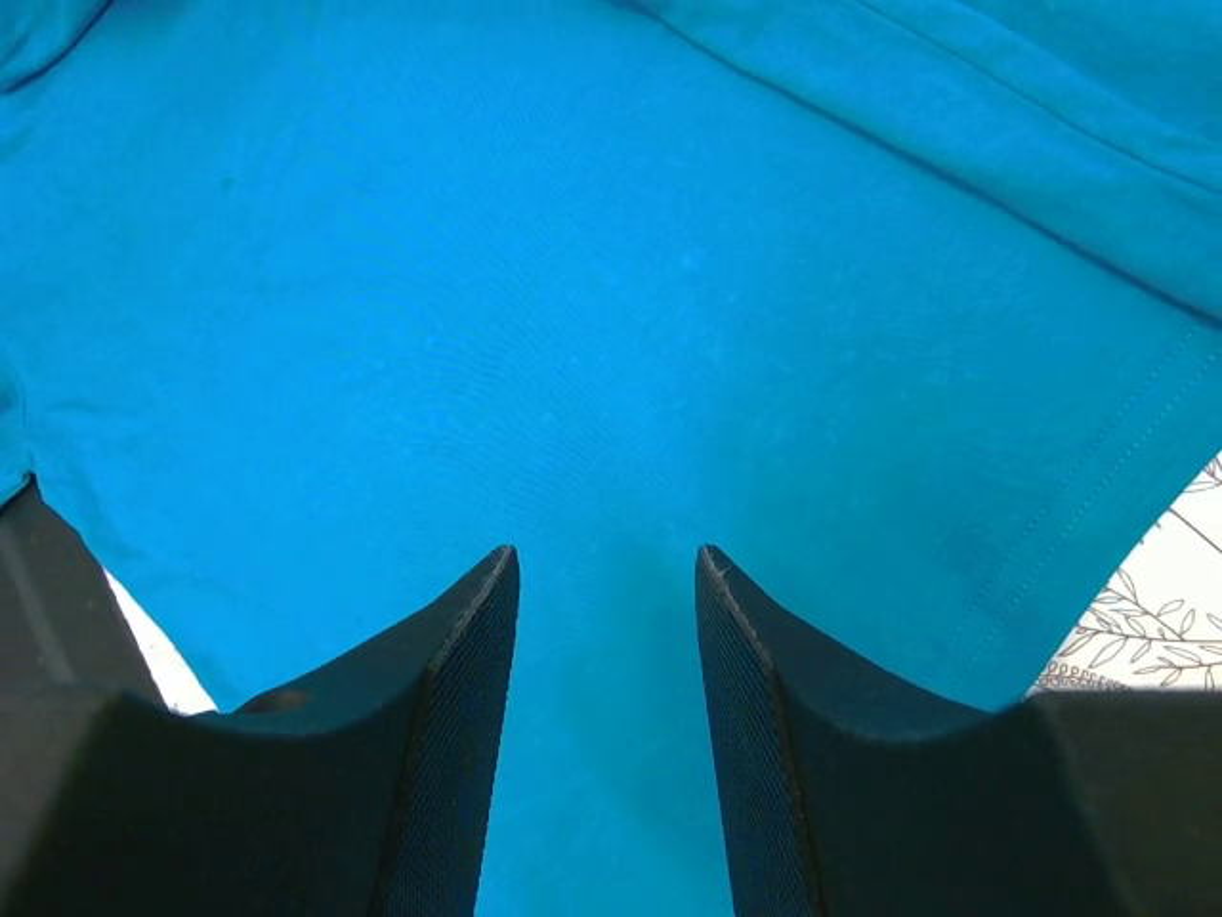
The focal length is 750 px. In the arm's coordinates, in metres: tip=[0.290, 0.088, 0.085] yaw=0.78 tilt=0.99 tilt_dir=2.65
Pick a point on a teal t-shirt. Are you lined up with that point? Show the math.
Teal t-shirt: at (833, 291)
Where the gripper would land, going straight down: (711, 546)
Offset right in the image: about 0.035 m
Offset up in the image: about 0.069 m
Image right, in the arm's axes = (cos(yaw), sin(yaw)) = (cos(0.78), sin(0.78)) = (0.711, 0.703)
Image up, in the arm's axes = (-sin(yaw), cos(yaw)) = (-0.703, 0.711)
Move = offset right * image right + offset up * image up = 0.035 * (0.711, 0.703) + 0.069 * (-0.703, 0.711) = (-0.024, 0.074) m
Target = tip + move = (0.290, 0.088) + (-0.024, 0.074) = (0.266, 0.162) m
Distance to move = sqrt((-0.024)^2 + 0.074^2) = 0.078 m
Lined up (within 0.02 m)? 0.078 >= 0.02, so no
